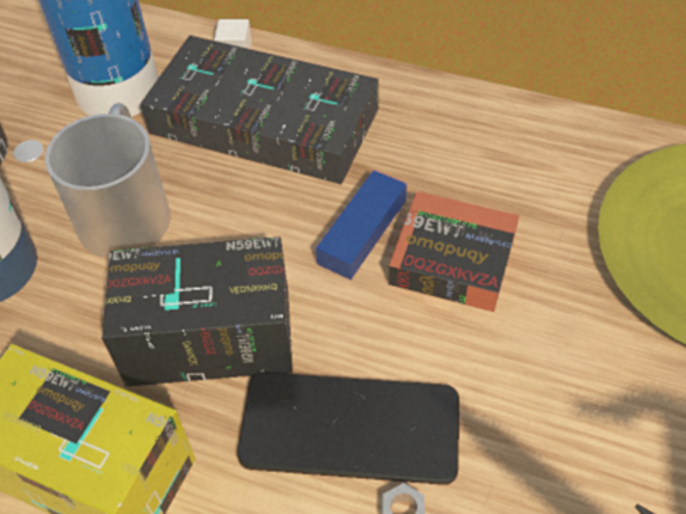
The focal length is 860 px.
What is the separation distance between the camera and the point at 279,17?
183.4cm

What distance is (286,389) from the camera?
0.582 m

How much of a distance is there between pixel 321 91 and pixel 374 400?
0.895ft

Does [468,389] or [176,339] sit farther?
[468,389]

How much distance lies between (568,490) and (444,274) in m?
0.166

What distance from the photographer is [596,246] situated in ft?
2.154

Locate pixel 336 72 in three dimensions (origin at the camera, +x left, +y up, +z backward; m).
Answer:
(0.005, 0.157, -0.725)

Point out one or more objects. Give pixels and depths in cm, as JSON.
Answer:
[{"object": "coin", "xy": [28, 150], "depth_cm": 72.9}, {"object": "box", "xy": [263, 107], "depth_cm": 70.2}, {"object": "block", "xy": [361, 225], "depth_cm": 64.6}, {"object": "nut", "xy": [404, 496], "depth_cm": 53.7}]

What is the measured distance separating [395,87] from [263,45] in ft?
0.447

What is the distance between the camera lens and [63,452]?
490 millimetres

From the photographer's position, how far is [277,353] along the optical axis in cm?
57.5

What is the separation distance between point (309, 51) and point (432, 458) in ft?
1.358

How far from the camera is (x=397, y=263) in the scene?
2.031ft

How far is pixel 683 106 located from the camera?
1645mm

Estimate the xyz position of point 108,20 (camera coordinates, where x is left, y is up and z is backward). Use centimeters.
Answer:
(18.4, 18.6, -67.1)

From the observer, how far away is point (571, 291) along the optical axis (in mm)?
633
